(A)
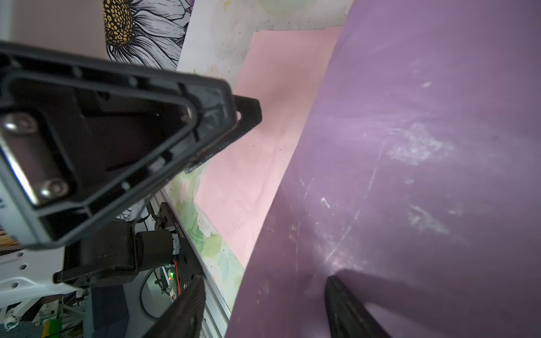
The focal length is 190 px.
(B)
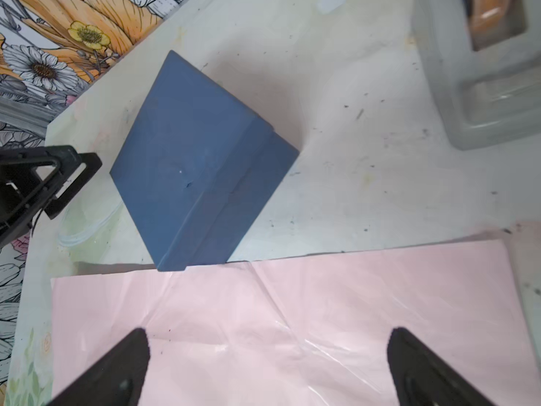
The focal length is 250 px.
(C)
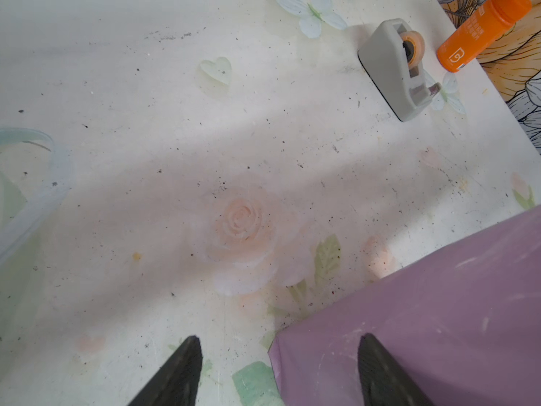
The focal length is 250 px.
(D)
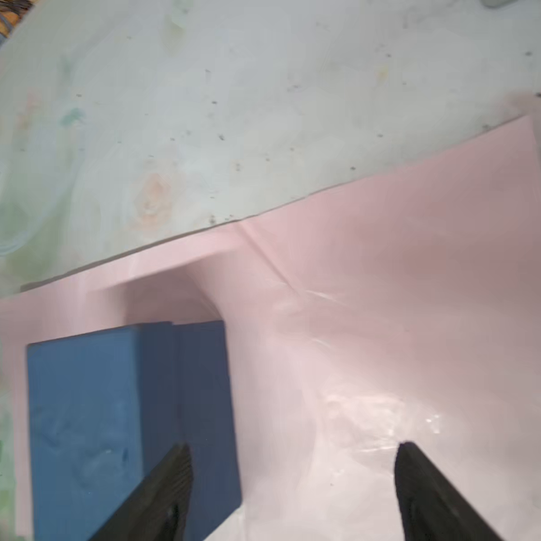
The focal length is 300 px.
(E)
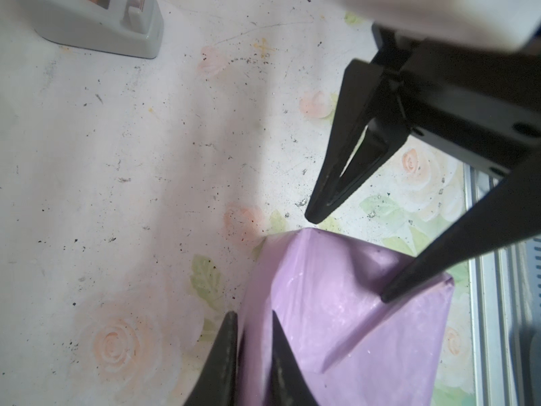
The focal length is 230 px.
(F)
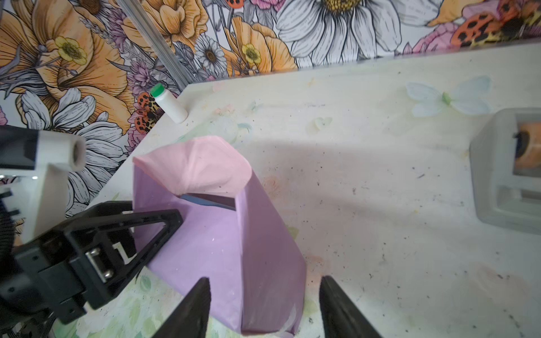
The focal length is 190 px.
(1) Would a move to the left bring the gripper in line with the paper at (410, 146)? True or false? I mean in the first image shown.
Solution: false
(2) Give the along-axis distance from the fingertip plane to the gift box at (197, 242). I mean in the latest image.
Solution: ~67 millimeters
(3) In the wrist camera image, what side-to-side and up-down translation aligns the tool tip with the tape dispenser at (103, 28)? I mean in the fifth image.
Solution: left by 137 millimeters / up by 123 millimeters
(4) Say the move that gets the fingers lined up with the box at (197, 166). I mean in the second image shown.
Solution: left by 50 millimeters / up by 27 millimeters
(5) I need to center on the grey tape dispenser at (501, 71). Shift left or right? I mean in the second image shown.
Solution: right
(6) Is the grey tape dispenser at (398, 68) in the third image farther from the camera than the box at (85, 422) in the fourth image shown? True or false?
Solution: true
